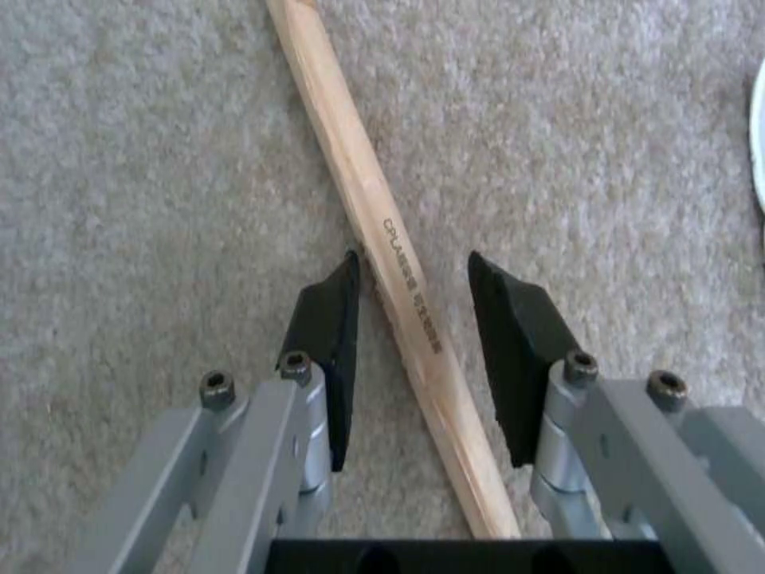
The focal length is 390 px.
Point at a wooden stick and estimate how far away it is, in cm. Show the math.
Position in the image: (437, 377)
Opposite edges: (374, 275), (417, 258)
Size in the image = √((417 - 374)² + (275 - 258)²) = 46 px
Actual size ≈ 1.5 cm
Distance = focal length × actual size / size in the image = 390 × 1.5 / 46 = 12.7 cm
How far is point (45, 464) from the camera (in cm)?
10.6
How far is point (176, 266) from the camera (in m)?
0.119
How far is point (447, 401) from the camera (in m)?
0.122
